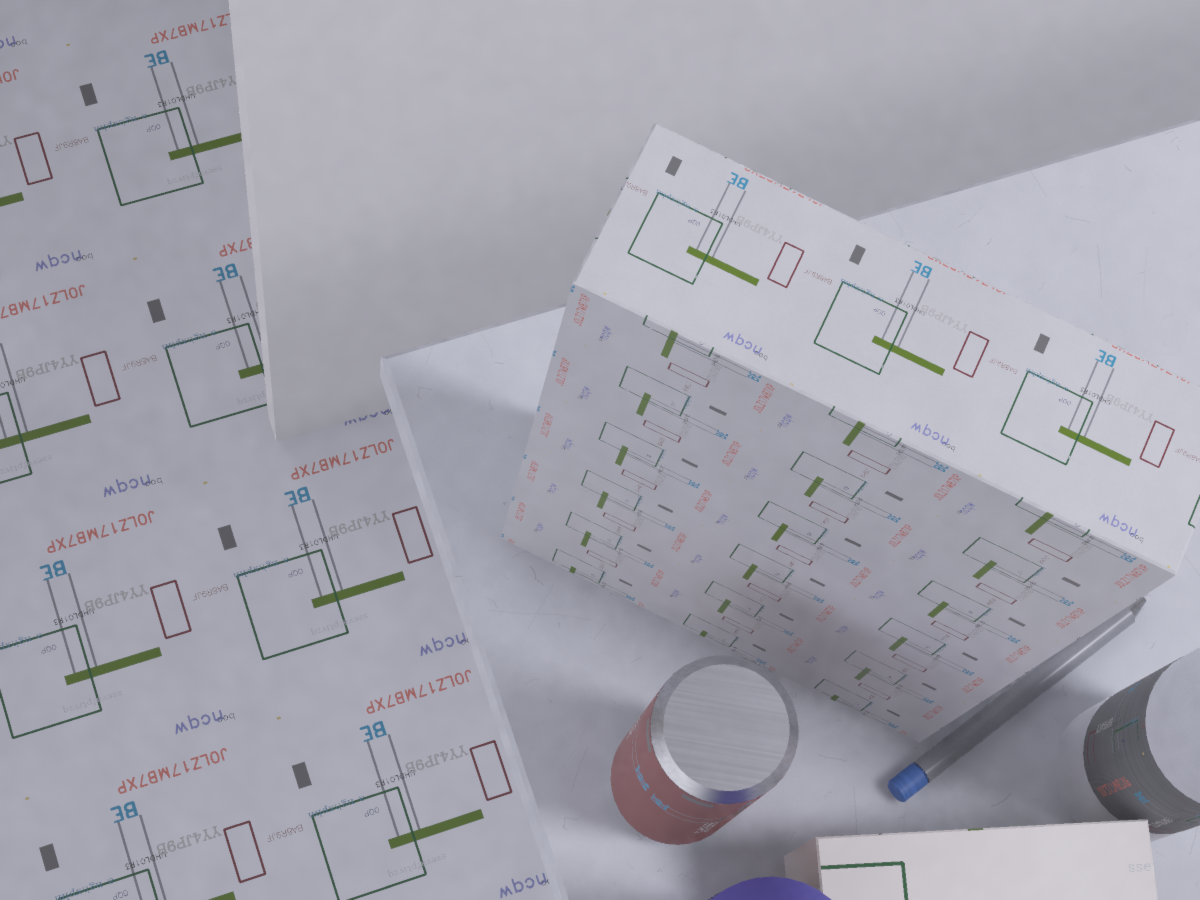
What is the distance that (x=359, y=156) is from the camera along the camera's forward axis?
1.241 metres

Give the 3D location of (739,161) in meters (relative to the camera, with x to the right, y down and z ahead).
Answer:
(0.086, -0.178, 1.453)

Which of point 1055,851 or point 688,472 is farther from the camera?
point 1055,851

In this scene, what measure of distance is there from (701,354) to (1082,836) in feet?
1.041

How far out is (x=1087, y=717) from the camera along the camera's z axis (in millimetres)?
950

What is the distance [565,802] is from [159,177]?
91.8cm

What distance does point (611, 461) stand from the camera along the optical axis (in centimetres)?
81.3

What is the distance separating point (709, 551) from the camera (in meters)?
0.858

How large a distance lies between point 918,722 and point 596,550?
0.148m

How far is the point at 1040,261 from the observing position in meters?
1.035

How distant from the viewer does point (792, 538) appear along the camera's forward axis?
0.801m

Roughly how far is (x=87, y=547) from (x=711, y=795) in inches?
36.56

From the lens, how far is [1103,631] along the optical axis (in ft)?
3.217

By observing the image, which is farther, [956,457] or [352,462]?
[352,462]

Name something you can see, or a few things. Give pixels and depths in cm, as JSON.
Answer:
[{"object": "can", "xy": [704, 749], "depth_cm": 82.4}]

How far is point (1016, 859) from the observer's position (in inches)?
35.15

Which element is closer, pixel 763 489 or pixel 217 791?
pixel 763 489

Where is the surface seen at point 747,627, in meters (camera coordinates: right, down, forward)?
(0.058, 0.070, 0.928)
